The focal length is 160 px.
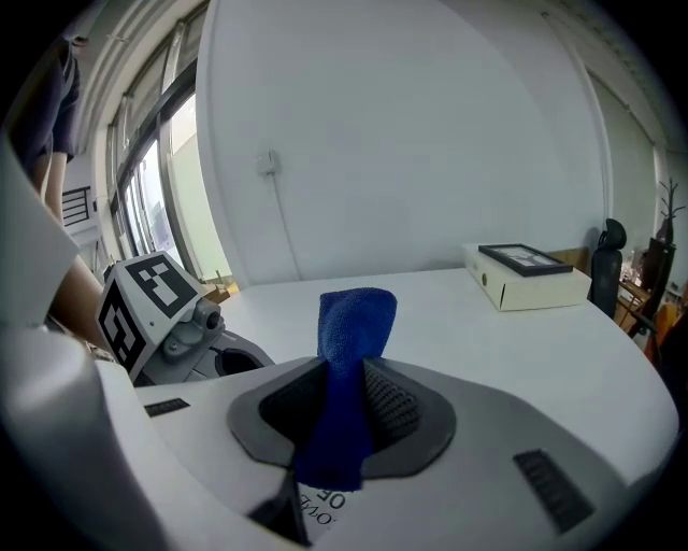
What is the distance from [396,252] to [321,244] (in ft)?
0.927

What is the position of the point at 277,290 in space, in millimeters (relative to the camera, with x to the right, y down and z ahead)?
(-252, 57, 604)

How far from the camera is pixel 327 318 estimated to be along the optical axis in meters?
0.124

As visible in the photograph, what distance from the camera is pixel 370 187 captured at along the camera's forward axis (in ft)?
1.686

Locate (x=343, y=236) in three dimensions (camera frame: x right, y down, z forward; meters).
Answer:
(0.002, -0.145, 0.592)

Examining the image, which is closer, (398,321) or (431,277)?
(398,321)

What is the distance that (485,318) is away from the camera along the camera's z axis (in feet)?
0.770

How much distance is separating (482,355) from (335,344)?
22.4 cm

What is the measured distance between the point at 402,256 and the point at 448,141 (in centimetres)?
45.3

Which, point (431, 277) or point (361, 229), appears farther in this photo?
point (361, 229)

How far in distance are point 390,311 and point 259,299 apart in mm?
556

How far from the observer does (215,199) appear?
0.606 m

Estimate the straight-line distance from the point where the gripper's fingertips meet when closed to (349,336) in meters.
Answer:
0.016

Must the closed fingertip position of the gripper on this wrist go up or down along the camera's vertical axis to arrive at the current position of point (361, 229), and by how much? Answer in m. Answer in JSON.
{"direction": "up", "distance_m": 0.218}

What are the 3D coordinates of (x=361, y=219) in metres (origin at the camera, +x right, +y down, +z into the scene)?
(0.067, -0.200, 0.557)

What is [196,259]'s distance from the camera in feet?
4.010

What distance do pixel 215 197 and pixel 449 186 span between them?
97.8cm

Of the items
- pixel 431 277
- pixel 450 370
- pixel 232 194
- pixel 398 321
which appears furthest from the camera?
pixel 232 194

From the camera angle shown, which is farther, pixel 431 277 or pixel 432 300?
pixel 431 277

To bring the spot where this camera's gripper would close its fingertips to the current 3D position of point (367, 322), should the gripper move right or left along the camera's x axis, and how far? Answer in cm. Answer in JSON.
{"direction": "right", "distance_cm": 2.5}

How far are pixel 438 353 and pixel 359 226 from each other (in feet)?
1.548

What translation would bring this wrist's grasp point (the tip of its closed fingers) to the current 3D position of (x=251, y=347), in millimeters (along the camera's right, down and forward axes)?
(-96, 27, 53)

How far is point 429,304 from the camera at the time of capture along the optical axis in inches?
12.76

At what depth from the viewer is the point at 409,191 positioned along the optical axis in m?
0.494

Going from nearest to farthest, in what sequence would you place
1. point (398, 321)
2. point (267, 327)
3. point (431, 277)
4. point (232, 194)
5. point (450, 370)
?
point (450, 370) < point (398, 321) < point (267, 327) < point (431, 277) < point (232, 194)

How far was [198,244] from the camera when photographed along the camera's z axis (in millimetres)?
1162

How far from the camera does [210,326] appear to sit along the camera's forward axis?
0.126 metres
